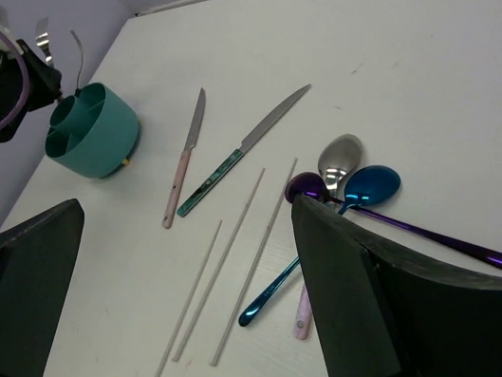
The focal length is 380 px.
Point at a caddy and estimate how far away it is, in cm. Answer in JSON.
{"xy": [92, 130], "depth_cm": 55.8}
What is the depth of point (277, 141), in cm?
45.0
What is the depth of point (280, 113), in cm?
46.6
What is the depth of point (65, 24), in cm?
84.6
